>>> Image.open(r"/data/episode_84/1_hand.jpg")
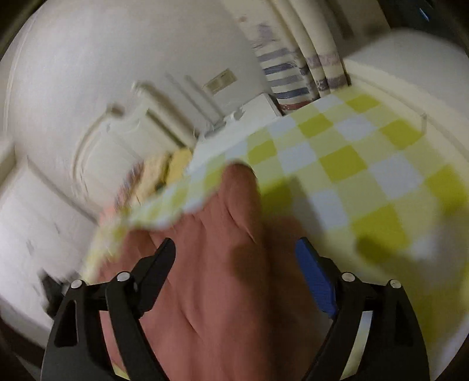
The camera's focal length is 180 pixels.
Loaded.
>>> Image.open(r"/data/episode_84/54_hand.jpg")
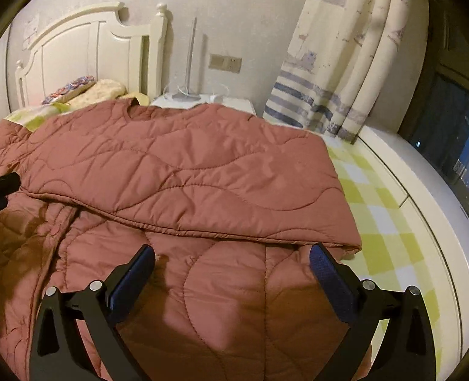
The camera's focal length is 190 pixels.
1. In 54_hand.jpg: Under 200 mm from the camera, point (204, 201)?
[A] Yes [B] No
[A] Yes
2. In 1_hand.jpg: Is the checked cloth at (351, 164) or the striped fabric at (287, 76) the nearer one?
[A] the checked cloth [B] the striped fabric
[A] the checked cloth
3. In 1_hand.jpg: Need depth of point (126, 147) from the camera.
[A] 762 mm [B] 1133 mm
[B] 1133 mm
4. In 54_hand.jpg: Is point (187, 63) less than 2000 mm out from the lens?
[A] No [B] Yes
[B] Yes
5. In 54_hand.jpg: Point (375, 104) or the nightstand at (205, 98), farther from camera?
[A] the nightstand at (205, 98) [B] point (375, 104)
[A] the nightstand at (205, 98)
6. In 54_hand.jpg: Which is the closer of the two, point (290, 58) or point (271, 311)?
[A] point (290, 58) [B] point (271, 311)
[B] point (271, 311)
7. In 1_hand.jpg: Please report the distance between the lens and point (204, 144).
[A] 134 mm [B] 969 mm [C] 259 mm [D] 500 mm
[B] 969 mm
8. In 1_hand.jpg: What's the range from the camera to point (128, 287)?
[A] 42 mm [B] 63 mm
[B] 63 mm
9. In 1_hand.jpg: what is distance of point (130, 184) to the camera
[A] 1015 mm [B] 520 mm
[A] 1015 mm
